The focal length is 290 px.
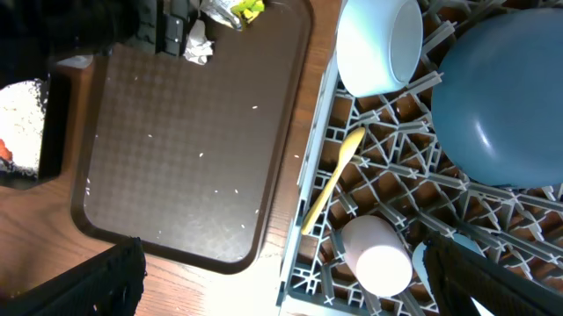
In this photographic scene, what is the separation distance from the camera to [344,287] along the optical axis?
393mm

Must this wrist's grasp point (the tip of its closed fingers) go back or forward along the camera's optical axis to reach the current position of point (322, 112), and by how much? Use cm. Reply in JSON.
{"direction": "forward", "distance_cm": 20.8}

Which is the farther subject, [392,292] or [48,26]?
[392,292]

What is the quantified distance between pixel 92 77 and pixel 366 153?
16.45 inches

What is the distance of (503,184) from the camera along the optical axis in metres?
0.309

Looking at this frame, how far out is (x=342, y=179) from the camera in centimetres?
39.7

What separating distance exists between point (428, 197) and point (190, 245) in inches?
13.63

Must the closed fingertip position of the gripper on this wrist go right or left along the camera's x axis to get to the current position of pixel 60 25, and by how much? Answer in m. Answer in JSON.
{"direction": "left", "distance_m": 0.174}

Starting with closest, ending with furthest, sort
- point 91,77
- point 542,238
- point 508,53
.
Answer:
point 508,53
point 542,238
point 91,77

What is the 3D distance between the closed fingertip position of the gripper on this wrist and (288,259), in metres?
0.235

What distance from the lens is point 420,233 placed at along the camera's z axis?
381 mm

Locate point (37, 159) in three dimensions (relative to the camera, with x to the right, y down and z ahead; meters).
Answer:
(-0.377, 0.004, 0.442)

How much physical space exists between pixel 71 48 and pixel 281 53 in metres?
0.245

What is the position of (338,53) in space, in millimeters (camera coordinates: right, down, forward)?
(61, -106, 291)

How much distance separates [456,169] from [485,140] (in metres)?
0.093

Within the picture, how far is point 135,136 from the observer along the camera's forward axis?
42.6cm

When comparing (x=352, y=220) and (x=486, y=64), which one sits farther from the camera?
(x=352, y=220)

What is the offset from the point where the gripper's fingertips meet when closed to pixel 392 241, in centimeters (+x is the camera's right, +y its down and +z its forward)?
(12.3, 5.7, 21.1)

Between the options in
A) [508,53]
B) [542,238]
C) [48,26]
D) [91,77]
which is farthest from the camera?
[91,77]

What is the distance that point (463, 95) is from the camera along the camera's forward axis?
11.43 inches

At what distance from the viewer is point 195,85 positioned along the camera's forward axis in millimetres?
413

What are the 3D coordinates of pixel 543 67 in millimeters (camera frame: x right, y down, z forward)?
(256, -87, 274)

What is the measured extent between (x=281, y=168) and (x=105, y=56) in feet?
1.023

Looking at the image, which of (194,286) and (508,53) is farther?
(194,286)

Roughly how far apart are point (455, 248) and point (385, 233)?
0.262 metres

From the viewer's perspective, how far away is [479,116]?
0.285m

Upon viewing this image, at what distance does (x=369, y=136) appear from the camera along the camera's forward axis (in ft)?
1.264
